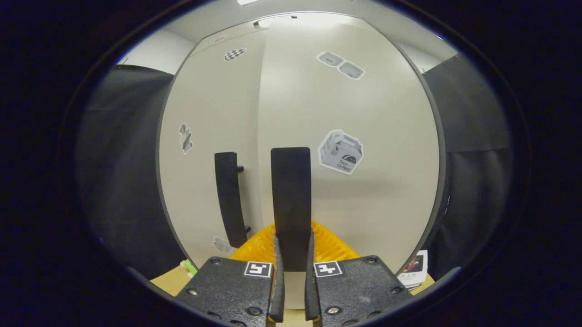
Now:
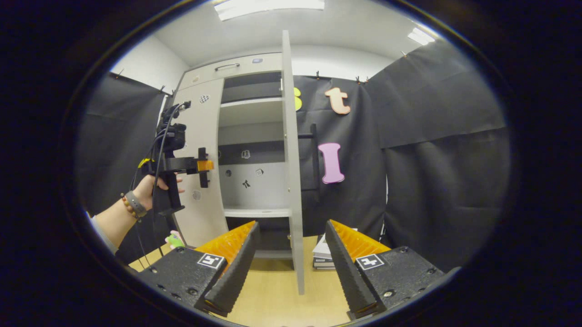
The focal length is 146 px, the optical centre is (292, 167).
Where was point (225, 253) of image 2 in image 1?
on the gripper
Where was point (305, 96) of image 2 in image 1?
hidden
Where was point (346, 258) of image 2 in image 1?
on the gripper
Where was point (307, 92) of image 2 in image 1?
hidden
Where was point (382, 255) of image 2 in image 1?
on the gripper
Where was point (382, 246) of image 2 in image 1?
on the gripper
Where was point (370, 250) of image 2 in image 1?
on the gripper
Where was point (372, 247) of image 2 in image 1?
on the gripper
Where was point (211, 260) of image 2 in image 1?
on the gripper
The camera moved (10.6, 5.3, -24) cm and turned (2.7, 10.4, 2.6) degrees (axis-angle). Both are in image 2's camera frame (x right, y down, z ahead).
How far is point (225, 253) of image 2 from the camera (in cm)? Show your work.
In image 1: it moves with the camera, so can't triangulate
Depth by eye ≈ 8.1 cm
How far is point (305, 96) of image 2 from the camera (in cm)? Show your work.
In image 1: hidden, so can't triangulate
Depth by eye ≈ 102.5 cm
